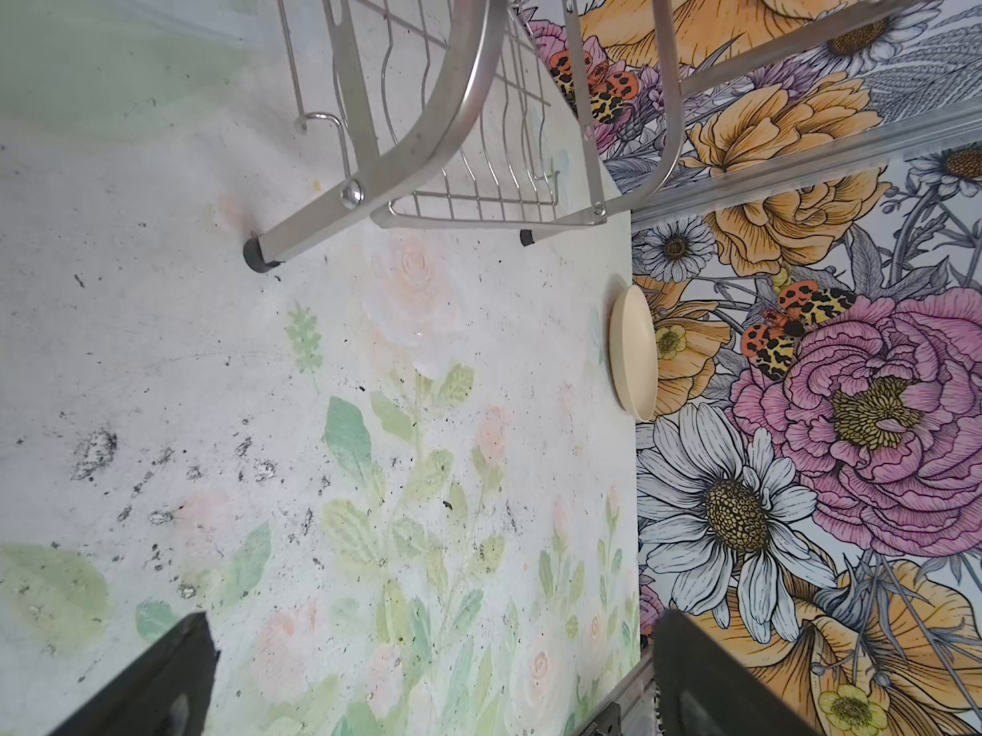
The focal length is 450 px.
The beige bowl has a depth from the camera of 0.71 meters.
